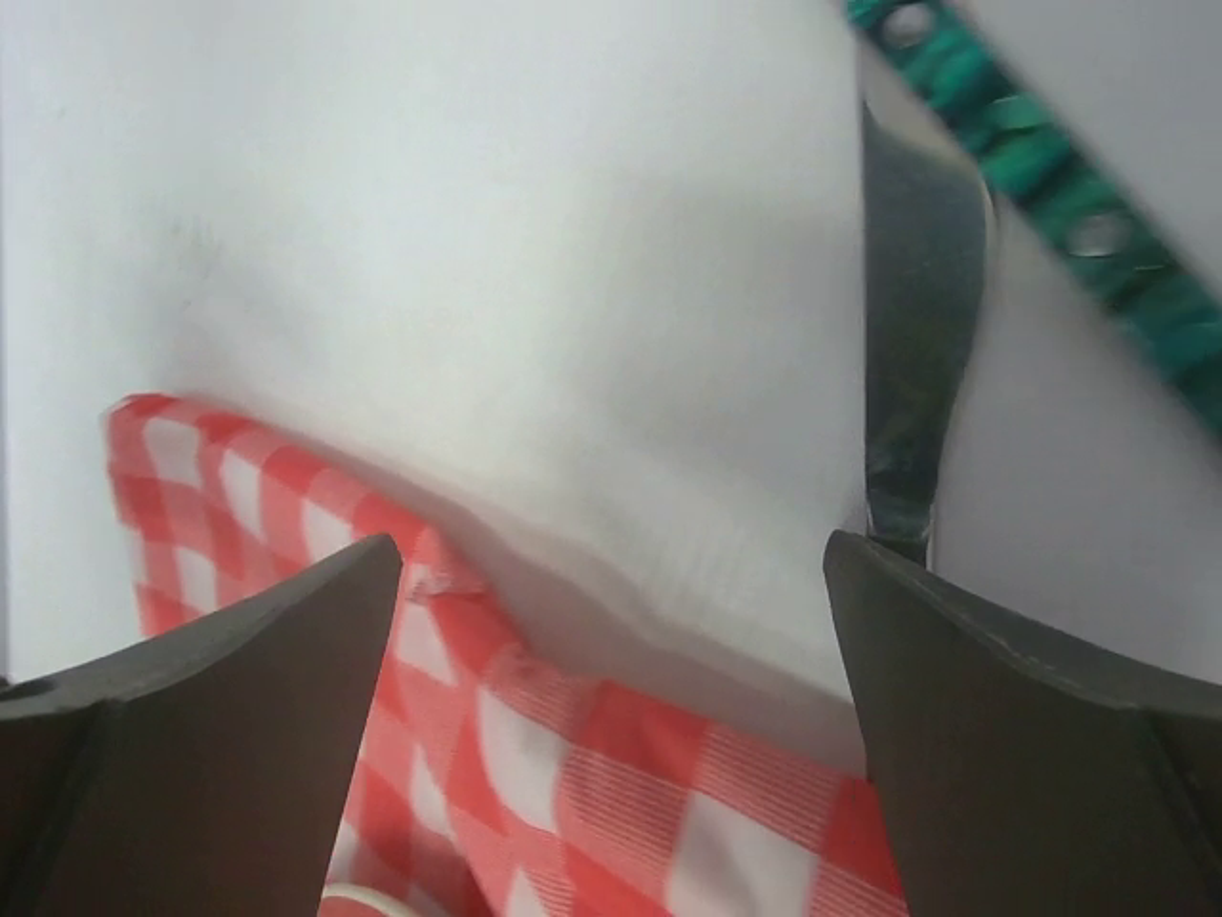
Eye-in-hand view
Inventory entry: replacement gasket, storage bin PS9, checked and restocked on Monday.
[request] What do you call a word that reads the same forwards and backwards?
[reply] A word that reads the same in both directions is called a palindrome.
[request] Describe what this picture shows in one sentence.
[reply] Two dark gripper fingers are seen over a pale surface with a red-and-white checked cloth, a green strip with round pale spots, and a dark curved shape.
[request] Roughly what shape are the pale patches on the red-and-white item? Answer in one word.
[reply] Square
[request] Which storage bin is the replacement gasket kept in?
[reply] The replacement gasket is kept in bin PS9.
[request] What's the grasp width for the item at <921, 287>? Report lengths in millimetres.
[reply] 19 mm
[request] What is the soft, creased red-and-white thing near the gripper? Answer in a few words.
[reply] A checked cloth
